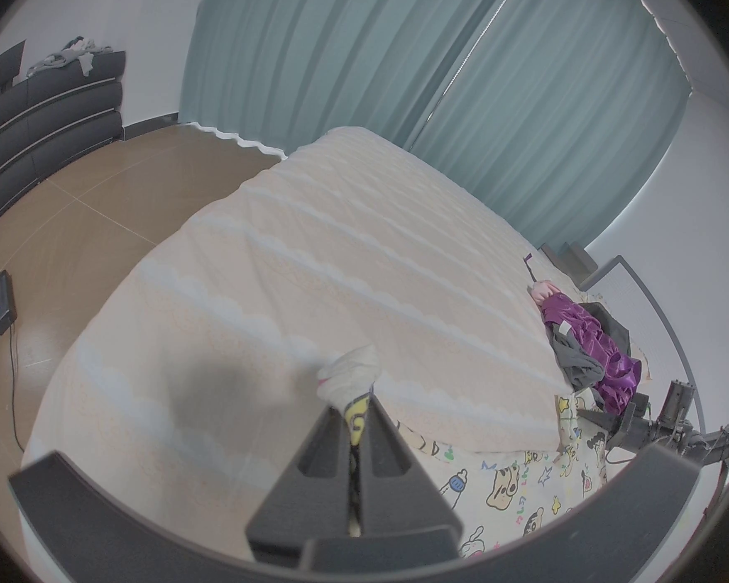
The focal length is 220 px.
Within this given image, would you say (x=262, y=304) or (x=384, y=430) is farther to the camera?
(x=262, y=304)

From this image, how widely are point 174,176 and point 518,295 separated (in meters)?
1.324

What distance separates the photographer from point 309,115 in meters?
1.022

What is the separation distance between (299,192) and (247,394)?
0.770 ft

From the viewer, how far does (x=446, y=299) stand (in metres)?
0.247

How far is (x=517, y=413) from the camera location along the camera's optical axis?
0.186 m

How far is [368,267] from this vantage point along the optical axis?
216mm

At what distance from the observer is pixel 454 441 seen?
13.9 centimetres

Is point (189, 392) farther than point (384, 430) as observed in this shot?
Yes

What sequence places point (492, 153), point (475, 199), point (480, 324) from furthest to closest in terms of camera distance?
1. point (492, 153)
2. point (475, 199)
3. point (480, 324)

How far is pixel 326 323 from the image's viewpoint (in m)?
0.155

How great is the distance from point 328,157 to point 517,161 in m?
1.326

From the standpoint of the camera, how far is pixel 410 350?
175 millimetres

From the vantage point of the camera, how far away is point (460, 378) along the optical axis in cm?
18.1

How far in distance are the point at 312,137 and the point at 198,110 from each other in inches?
34.85

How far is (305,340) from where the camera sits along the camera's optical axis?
13.9 cm

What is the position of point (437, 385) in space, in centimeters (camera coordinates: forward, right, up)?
(16.6, 6.0, -7.7)

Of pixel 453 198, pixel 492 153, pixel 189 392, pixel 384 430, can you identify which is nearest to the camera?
pixel 384 430

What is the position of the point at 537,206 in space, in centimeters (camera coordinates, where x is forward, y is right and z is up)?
(121.9, 123.7, 58.8)

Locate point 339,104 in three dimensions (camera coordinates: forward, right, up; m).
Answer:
(0.964, -0.131, 1.060)

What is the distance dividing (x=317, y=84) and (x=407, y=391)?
1.465 m

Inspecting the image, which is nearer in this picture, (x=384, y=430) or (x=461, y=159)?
(x=384, y=430)

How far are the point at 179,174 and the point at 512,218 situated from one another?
6.621ft
